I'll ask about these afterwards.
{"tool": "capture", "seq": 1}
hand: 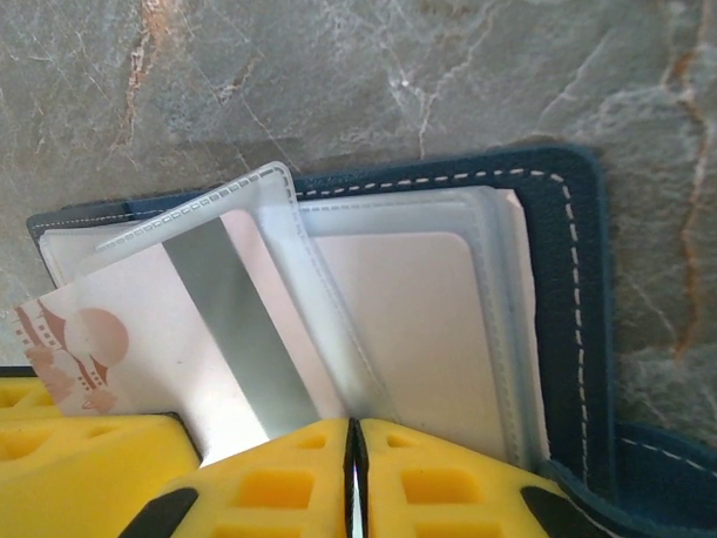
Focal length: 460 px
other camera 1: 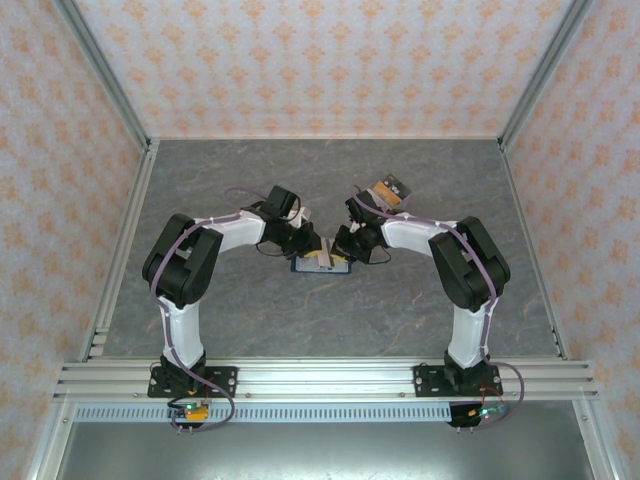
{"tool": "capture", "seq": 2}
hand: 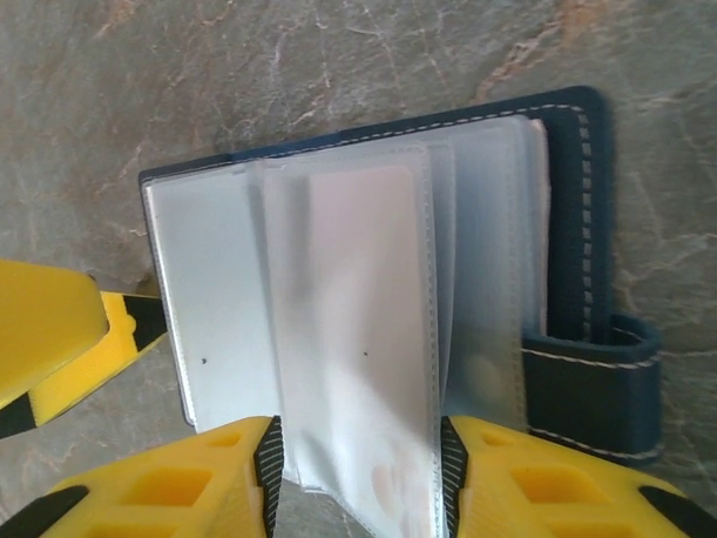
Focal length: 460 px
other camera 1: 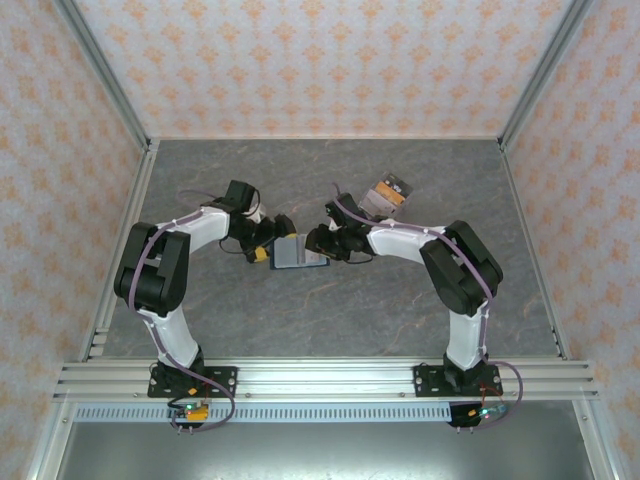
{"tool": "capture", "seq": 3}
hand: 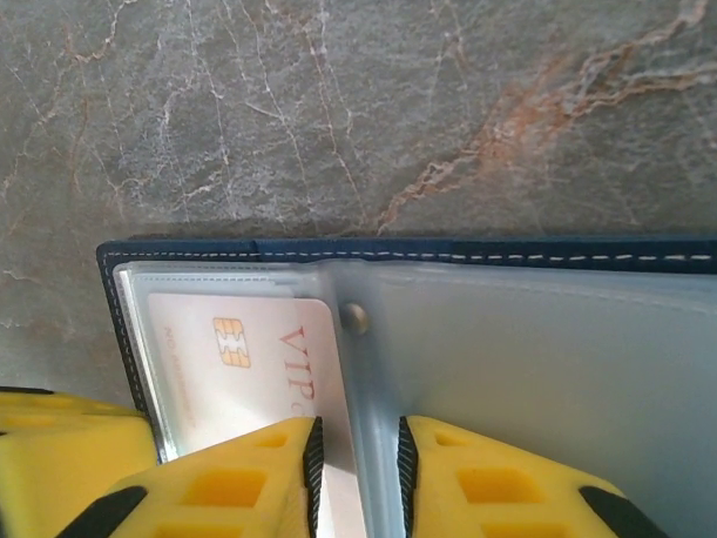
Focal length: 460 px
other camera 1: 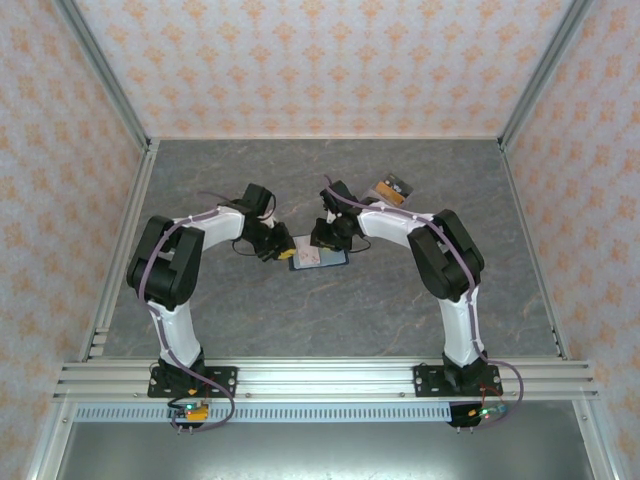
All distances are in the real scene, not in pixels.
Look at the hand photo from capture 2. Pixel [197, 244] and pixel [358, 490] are 88 mm apart.
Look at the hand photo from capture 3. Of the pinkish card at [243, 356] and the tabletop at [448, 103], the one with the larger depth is the pinkish card.
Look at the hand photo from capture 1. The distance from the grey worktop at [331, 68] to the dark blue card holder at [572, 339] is 54 mm.
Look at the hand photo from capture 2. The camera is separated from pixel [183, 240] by 151 mm.
